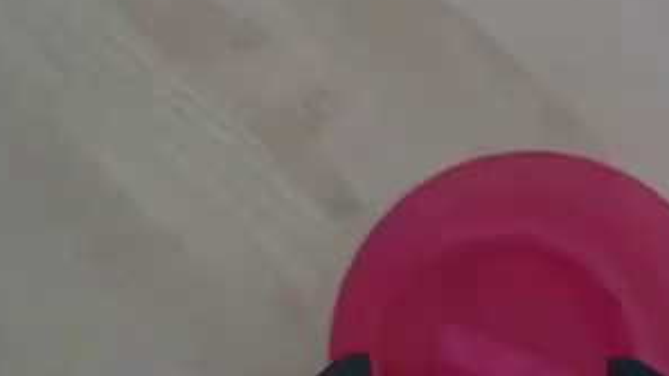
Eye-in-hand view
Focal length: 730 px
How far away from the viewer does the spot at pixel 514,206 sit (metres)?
0.226 metres.
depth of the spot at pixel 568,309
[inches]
9.3 inches.
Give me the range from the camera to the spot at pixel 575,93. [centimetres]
26.1 centimetres.
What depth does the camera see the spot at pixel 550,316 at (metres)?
0.237 metres.
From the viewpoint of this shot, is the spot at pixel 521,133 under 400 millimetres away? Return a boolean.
True
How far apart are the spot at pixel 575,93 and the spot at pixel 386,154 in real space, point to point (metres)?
0.072 metres.
